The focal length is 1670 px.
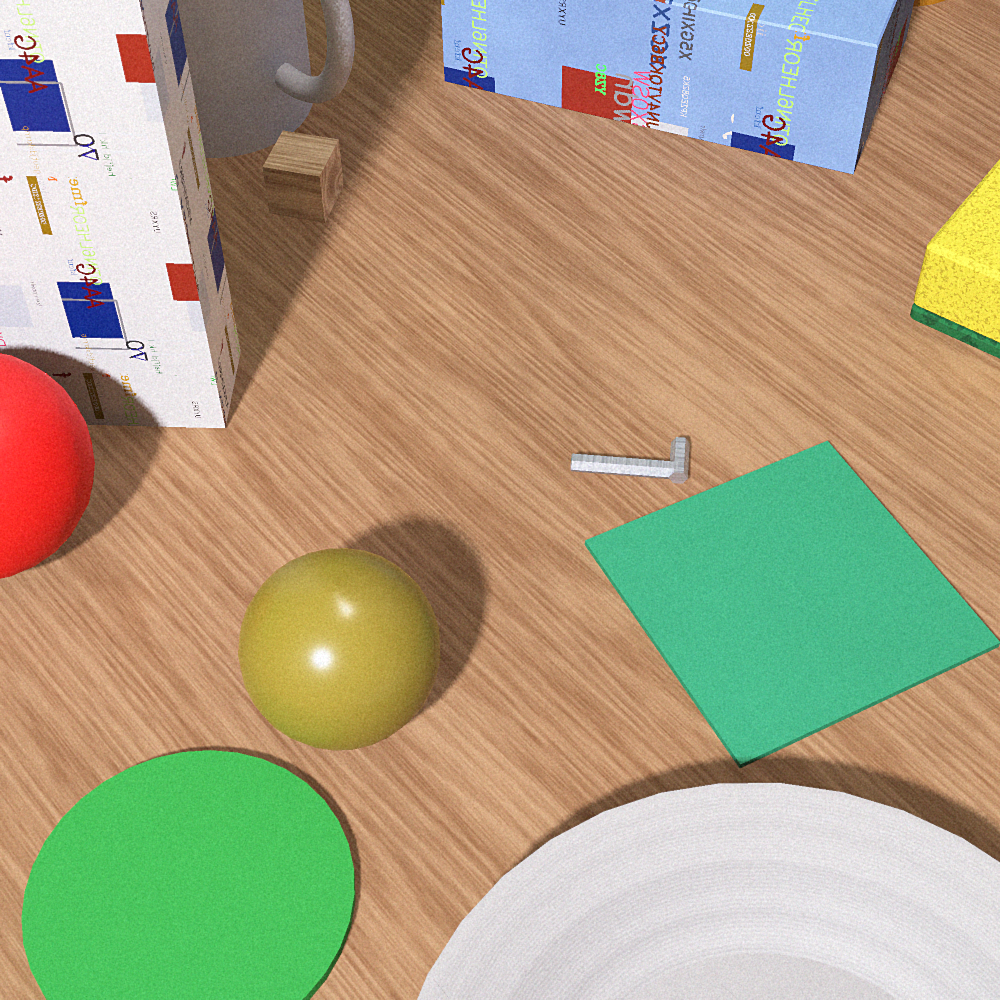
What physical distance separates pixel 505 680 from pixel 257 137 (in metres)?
0.269

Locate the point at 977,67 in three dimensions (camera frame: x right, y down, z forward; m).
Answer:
(0.197, -0.178, 0.690)

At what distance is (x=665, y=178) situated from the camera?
25.47 inches

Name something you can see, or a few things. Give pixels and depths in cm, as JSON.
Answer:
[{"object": "coaster", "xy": [191, 886], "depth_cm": 45.2}, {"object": "tile", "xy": [788, 601], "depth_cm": 51.4}]

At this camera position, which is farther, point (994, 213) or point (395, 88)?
point (395, 88)

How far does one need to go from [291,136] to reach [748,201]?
0.175 m

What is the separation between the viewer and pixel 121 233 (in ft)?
1.639

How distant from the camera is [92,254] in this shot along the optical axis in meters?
0.506

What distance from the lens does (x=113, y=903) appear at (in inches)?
17.70

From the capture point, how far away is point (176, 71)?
0.481 m

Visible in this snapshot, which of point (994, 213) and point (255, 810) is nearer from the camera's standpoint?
point (255, 810)

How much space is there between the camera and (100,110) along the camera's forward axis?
465mm

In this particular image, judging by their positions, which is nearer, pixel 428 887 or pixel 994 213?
pixel 428 887

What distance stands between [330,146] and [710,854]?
314mm

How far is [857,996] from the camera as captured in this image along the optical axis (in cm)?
43.1

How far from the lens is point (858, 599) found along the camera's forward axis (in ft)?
1.686

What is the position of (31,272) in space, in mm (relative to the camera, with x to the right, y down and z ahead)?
(-144, -70, 513)

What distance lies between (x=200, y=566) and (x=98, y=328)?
0.270ft
